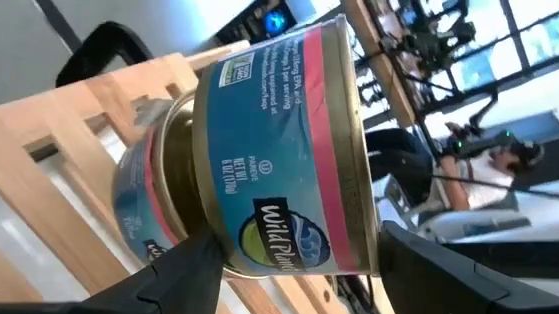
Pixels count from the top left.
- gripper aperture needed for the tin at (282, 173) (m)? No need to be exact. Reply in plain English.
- Roughly 0.05 metres.
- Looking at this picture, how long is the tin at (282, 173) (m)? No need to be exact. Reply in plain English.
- Roughly 0.07 metres.
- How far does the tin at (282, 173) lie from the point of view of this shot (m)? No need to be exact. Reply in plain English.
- It's 0.09 metres away.
